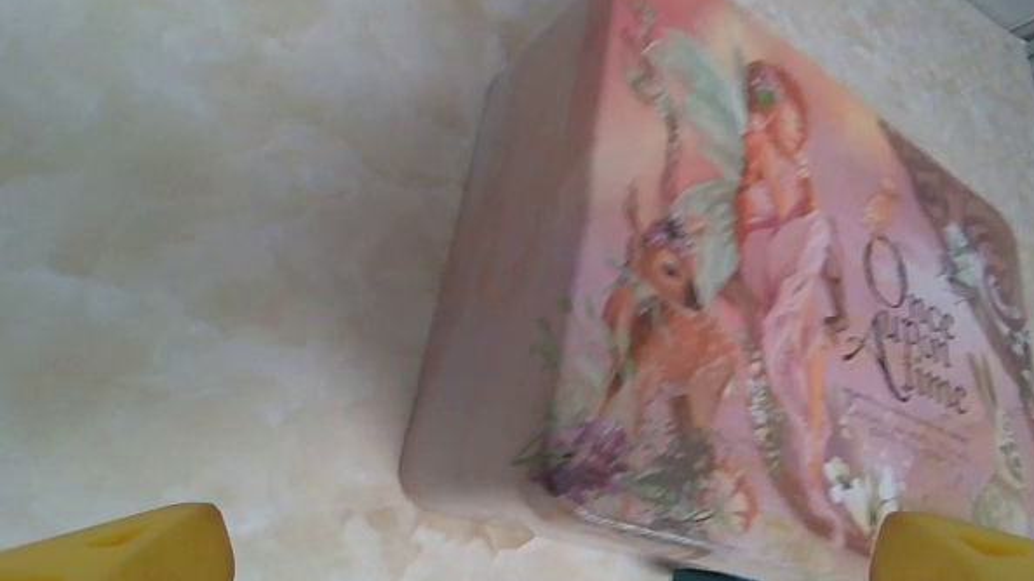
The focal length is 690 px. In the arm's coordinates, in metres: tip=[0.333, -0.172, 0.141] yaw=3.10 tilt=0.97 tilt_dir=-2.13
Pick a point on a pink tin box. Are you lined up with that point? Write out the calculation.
Pink tin box: at (728, 340)
Spot straight below the gripper: (283, 540)
Error right in the image ≈ 0.088 m
Error up in the image ≈ 0.053 m
Image right, in the arm's axes = (cos(yaw), sin(yaw)) = (cos(3.10), sin(3.10)) = (-0.999, 0.042)
Image up, in the arm's axes = (-sin(yaw), cos(yaw)) = (-0.042, -0.999)
Move = error right · image right + error up · image up = 0.088 · (-0.999, 0.042) + 0.053 · (-0.042, -0.999) = (-0.090, -0.049) m
Goal = tip + move = (0.333, -0.172) + (-0.090, -0.049) = (0.243, -0.221) m
Length of the move = √((-0.090)² + (-0.049)²) = 0.102 m
Lined up (within 0.02 m)? 0.102 ≥ 0.02, so no
